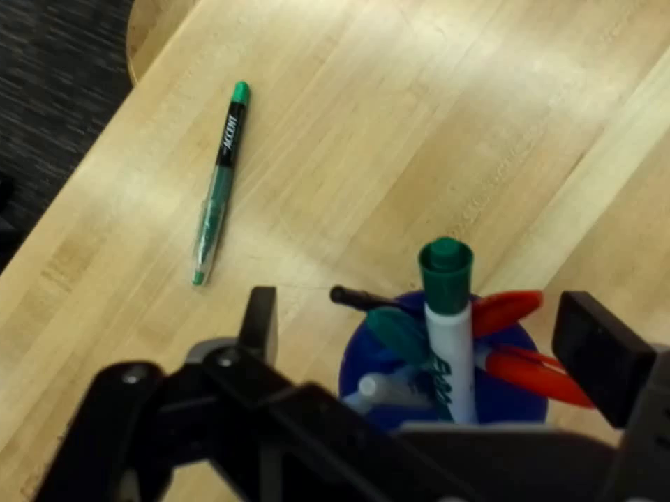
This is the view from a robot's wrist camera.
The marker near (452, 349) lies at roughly 19.4 centimeters from the camera.
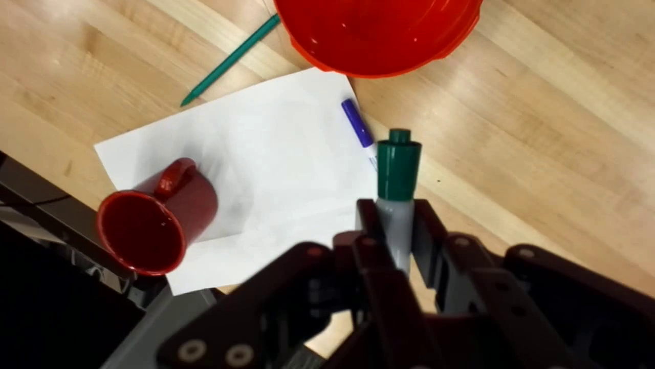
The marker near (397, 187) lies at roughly 15.8 centimeters from the camera.
